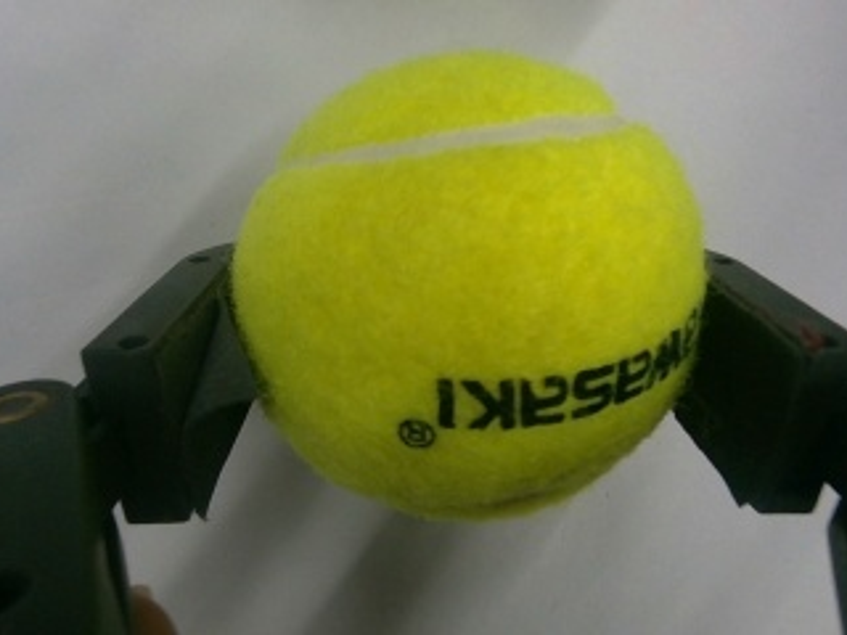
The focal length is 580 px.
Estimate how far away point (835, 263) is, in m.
0.138
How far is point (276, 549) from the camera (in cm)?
11.5
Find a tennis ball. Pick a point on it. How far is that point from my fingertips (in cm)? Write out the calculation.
Where the fingertips would meet: pixel (454, 293), depth ≈ 10.8 cm
Tennis ball: pixel (469, 271), depth ≈ 5.2 cm
Ahead = object depth - fingertip depth = 5.2 - 10.8 = -5.6 cm
Right of the fingertips ≈ -0.1 cm
Down from the fingertips ≈ 0.0 cm
Straight-line distance = sqrt(ahead^2 + right^2 + down^2) = sqrt((-5.6)^2 + (-0.1)^2 + 0.0^2) = 5.6 cm
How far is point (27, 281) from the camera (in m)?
0.107
